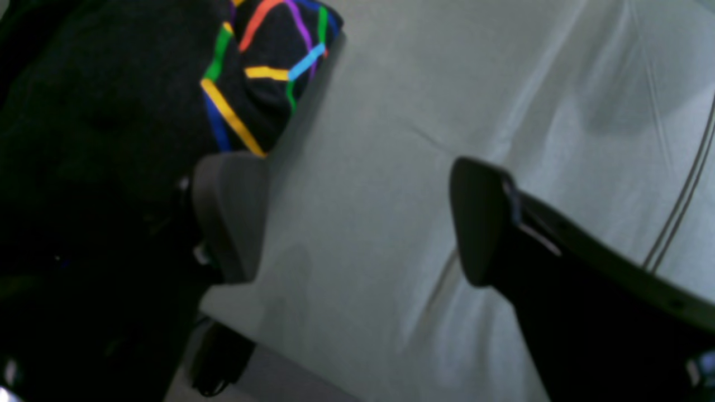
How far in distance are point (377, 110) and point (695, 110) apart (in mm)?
245

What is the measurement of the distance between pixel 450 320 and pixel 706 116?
0.828 ft

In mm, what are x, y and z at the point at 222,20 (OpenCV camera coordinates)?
(-72, -95, 160)

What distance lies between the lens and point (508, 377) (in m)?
0.211

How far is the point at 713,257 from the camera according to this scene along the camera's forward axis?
22.1 centimetres

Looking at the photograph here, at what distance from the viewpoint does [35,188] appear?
15.4 cm

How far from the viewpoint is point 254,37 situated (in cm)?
16.7

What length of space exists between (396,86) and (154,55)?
14.8 centimetres

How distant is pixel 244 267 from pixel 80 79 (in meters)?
0.157

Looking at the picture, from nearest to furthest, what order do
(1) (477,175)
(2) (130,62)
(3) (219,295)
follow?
1. (1) (477,175)
2. (2) (130,62)
3. (3) (219,295)

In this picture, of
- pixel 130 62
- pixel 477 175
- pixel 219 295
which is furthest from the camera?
pixel 219 295

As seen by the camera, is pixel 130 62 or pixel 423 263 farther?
pixel 423 263

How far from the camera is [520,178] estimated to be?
22.0cm

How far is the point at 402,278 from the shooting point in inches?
8.33

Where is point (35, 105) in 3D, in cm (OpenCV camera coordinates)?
(-16.6, -4.9, 15.4)

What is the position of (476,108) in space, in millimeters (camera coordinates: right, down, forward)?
(86, -68, 222)

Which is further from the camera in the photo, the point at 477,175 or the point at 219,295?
the point at 219,295

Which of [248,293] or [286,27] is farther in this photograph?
[248,293]

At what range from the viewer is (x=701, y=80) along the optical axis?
232 millimetres

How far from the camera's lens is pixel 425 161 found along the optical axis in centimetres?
21.8

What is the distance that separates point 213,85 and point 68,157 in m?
0.083

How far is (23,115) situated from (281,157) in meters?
0.134

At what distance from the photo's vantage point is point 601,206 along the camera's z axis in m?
0.221
